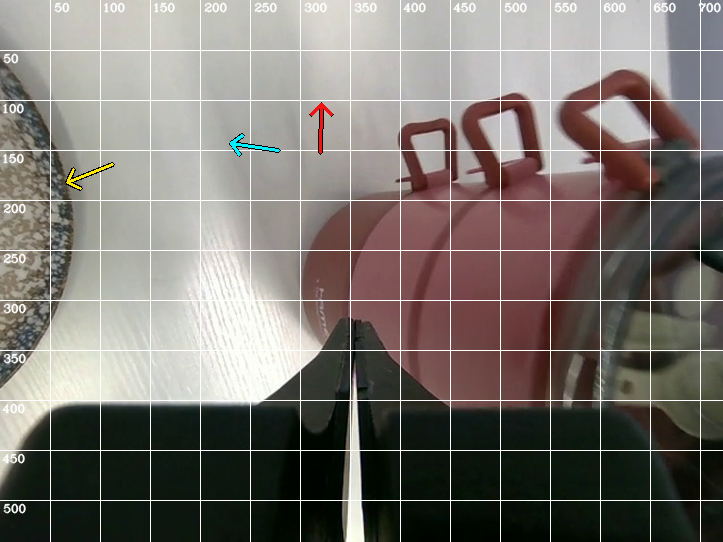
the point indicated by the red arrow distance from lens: 12.9 inches
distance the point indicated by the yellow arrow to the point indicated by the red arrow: 6.9 inches
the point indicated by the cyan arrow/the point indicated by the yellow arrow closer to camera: the point indicated by the yellow arrow
